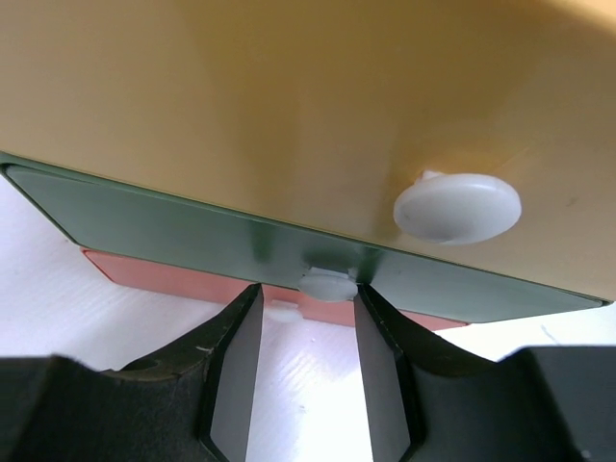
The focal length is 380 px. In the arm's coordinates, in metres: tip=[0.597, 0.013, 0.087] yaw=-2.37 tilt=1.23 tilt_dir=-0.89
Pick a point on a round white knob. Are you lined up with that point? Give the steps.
Round white knob: pixel (457, 206)
Going straight down, the gripper lands at: (307, 293)
Gap right in the image ≈ 0.004 m
Gap up in the image ≈ -0.006 m, after correcting for the viewing angle (in raw pixels, the point is above the landing spot)
Image right, in the arm's axes = (cos(yaw), sin(yaw)) = (cos(-2.37), sin(-2.37)) = (-0.717, -0.697)
Image up, in the arm's axes = (-sin(yaw), cos(yaw)) = (0.697, -0.717)
Move = gap right × image right + gap up × image up = 0.004 × (-0.717, -0.697) + (-0.006) × (0.697, -0.717) = (-0.007, 0.002) m
New position = tip + move = (0.597, 0.013) + (-0.007, 0.002) = (0.590, 0.015) m
Length of the move = √((-0.007)² + 0.002²) = 0.007 m
Lined up (within 0.02 m)? 0.007 < 0.02, so yes
